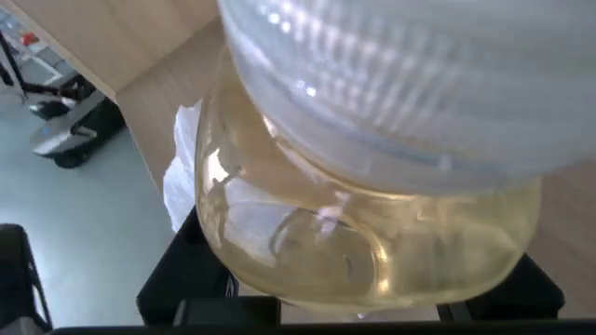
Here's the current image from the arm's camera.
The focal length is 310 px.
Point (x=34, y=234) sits 5 ft from the camera.
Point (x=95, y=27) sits 2 ft from the camera.
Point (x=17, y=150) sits 7 ft from the camera.
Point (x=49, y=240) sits 5 ft from the camera.
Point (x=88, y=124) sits 5 ft from the camera.
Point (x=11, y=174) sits 6 ft from the camera.
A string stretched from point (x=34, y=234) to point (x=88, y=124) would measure 2 ft.
